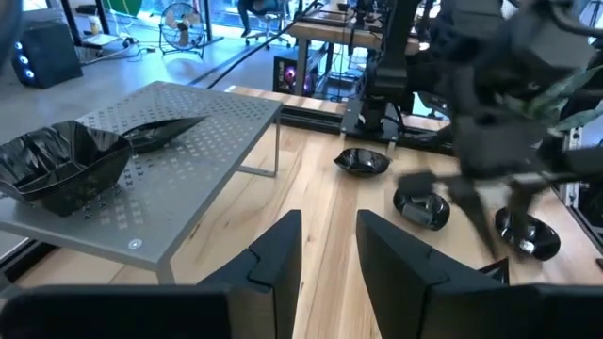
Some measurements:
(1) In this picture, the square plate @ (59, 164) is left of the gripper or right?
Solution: left
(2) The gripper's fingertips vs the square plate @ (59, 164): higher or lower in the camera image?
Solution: lower
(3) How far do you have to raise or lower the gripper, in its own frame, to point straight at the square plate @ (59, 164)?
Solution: down: 0.027m
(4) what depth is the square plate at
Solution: 0.262m
